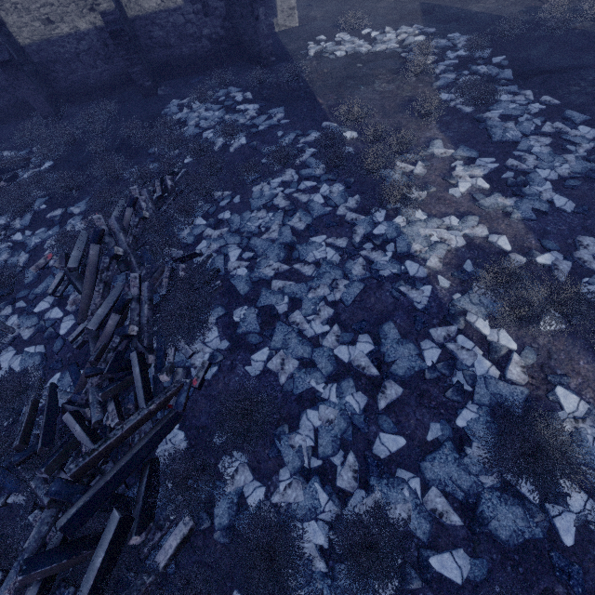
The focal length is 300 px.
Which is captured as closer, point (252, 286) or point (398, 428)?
point (398, 428)

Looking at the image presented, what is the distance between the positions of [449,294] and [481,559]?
3933 millimetres

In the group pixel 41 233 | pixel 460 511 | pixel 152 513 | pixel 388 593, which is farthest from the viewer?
pixel 41 233

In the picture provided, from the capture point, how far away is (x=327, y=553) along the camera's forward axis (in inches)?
157

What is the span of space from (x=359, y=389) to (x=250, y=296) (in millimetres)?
2927

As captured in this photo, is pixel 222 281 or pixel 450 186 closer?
pixel 222 281

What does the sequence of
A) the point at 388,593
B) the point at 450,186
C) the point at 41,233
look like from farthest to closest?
the point at 41,233 > the point at 450,186 > the point at 388,593

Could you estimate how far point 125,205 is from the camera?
8.04m

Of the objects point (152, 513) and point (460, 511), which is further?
point (152, 513)

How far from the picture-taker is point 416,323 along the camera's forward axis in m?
5.46

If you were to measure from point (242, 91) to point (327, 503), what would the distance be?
13.5 m

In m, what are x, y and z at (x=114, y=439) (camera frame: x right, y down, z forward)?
(-2.89, 2.24, 4.70)

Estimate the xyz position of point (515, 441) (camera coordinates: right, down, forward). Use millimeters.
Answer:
(3037, 2001, 4145)

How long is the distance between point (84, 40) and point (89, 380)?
13924 millimetres

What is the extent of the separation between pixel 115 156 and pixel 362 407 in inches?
412

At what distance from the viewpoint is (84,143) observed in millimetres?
11281

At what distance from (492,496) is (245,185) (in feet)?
27.2

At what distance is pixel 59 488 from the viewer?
4332 mm

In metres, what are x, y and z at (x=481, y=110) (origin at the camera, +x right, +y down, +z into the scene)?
(5.26, -5.36, 8.52)

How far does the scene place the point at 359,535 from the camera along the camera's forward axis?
153 inches

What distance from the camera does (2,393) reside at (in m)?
5.57

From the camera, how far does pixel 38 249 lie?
832cm

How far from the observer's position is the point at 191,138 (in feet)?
33.5
